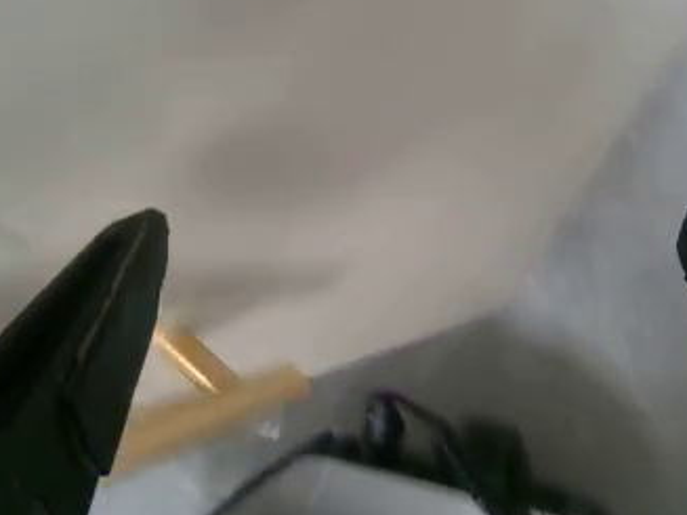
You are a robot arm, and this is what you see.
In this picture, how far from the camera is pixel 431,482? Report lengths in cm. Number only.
52.2
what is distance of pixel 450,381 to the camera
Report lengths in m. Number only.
0.762
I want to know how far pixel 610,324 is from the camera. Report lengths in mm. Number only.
684
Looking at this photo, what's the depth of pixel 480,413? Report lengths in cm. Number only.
74.8
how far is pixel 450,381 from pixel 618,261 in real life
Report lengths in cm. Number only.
22.3
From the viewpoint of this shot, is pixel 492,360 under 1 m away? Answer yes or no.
yes
